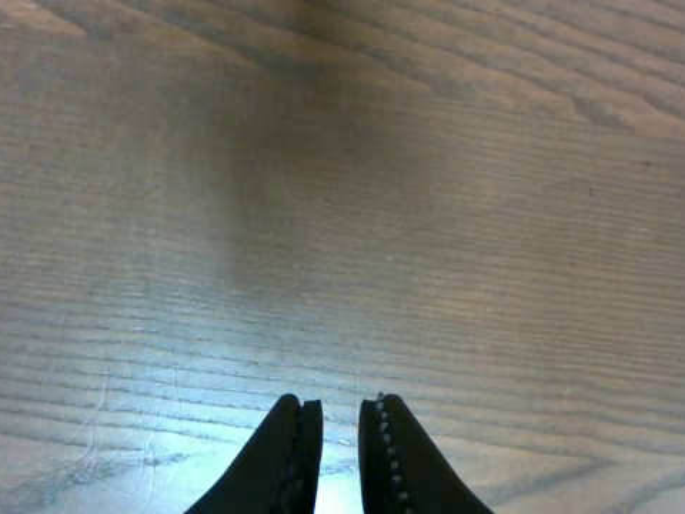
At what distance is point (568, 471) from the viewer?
0.807 feet

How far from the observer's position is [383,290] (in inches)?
8.92

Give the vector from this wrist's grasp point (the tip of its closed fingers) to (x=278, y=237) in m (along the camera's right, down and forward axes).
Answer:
(-0.029, -0.043, 0.122)

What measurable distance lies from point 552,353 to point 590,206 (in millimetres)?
81

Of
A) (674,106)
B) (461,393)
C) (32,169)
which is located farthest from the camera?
(674,106)

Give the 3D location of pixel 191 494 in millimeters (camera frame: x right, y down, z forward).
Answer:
(-69, 109, 211)

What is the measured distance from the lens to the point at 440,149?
0.758 feet

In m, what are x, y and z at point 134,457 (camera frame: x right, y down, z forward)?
(-0.093, 0.090, 0.206)

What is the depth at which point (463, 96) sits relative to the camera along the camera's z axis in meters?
0.233

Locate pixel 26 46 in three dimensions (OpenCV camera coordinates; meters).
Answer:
(-0.136, -0.090, 0.197)

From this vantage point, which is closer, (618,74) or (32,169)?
(32,169)

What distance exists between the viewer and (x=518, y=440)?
0.789 ft

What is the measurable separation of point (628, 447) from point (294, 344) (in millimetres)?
193

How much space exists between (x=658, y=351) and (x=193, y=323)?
0.248m

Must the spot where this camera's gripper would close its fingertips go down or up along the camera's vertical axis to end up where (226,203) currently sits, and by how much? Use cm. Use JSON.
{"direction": "up", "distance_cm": 5.8}

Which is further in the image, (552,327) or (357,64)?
(552,327)

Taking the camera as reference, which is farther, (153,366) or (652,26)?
(652,26)

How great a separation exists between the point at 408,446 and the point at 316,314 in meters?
0.152

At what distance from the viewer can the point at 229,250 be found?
213 millimetres

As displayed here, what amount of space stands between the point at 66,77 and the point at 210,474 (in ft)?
0.618

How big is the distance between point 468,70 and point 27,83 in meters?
0.203

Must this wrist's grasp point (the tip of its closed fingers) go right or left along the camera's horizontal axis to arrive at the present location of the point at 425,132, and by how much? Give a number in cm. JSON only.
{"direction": "right", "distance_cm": 4.2}

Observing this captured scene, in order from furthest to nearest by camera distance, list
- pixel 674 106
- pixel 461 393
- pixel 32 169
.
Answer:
pixel 674 106
pixel 461 393
pixel 32 169

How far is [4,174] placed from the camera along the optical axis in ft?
0.642

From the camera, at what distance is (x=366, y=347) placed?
0.225m

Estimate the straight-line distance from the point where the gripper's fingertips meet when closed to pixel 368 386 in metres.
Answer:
0.134

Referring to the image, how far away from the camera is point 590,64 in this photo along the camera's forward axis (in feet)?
0.806
